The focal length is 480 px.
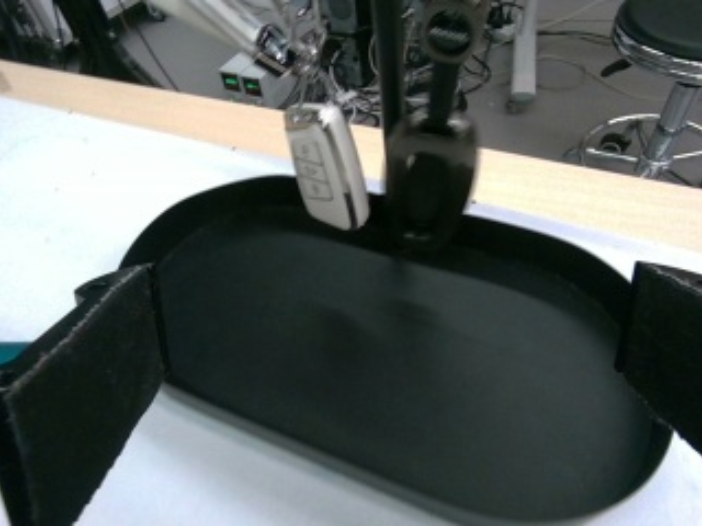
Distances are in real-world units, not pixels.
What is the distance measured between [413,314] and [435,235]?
4.7 cm

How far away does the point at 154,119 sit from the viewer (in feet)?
1.503

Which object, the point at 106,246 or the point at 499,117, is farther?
the point at 499,117

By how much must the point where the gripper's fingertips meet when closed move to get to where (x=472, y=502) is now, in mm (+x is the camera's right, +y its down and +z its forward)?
(47, 97, 96)

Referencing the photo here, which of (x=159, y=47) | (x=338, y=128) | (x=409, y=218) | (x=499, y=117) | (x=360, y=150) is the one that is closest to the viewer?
(x=338, y=128)

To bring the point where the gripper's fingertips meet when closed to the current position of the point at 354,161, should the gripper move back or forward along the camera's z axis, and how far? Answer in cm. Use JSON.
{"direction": "forward", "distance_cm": 10.5}

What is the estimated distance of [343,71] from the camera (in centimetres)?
154.5

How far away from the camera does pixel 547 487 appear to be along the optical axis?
210mm

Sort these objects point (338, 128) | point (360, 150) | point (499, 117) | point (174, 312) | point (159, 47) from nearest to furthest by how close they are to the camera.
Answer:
point (338, 128) → point (174, 312) → point (360, 150) → point (499, 117) → point (159, 47)

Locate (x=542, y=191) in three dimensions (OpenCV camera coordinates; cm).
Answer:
(14.0, -5.2, 35.1)

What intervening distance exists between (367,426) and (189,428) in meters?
0.092

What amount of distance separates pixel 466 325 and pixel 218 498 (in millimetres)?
154

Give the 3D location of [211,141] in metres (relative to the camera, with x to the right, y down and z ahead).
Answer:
(-0.124, -0.109, 0.422)

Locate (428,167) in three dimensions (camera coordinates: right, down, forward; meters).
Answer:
(0.037, -0.045, 0.226)

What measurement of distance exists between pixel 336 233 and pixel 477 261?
9.2 cm

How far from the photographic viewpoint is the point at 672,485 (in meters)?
0.208

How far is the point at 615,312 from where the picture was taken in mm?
256

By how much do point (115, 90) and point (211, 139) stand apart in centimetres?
16.9

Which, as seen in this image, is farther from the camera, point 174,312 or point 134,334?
point 174,312

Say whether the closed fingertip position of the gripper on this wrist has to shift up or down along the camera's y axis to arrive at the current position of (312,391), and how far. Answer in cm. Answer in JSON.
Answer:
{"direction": "down", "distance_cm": 5.9}

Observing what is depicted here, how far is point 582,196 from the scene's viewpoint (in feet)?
1.131

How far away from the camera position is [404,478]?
0.714ft

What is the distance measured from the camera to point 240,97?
145.3 cm

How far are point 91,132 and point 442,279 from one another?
1.142 feet

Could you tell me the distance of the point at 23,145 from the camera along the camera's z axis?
424mm

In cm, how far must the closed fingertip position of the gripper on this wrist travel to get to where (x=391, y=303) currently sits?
16.9

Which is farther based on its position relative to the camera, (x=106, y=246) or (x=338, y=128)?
(x=106, y=246)
